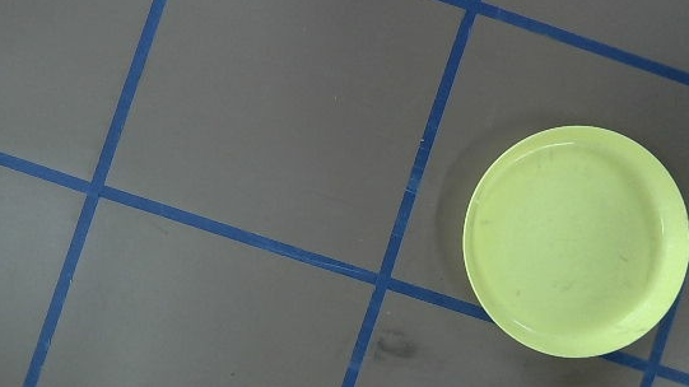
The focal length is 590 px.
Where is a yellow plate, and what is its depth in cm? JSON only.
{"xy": [577, 227], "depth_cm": 48.1}
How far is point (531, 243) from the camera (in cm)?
47.9
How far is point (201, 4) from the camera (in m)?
0.474
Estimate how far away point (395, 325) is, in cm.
48.0
